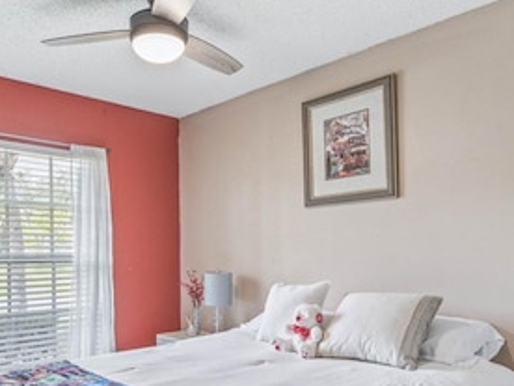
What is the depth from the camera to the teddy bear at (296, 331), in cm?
258.2
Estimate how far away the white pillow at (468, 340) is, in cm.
230.7
